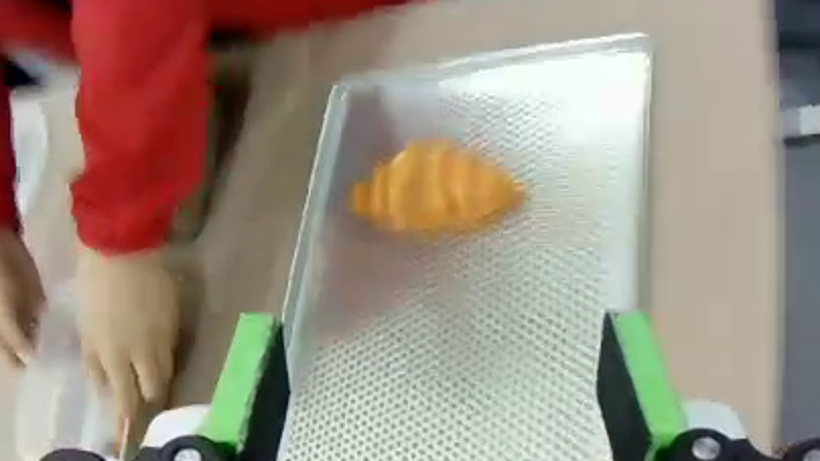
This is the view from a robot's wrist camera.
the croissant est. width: 71 millimeters.
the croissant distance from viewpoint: 566 millimeters.
